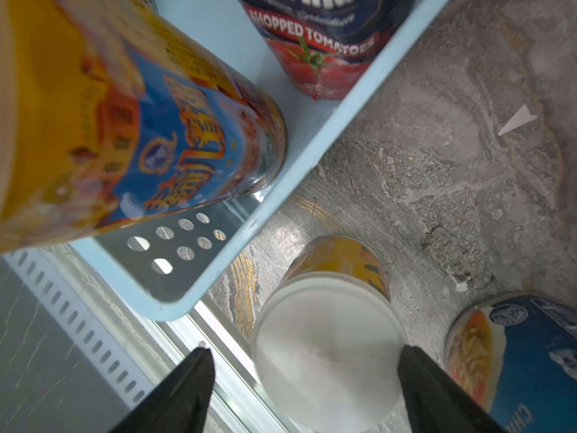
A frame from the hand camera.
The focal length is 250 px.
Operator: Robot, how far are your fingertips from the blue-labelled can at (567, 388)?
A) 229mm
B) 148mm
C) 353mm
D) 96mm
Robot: D) 96mm
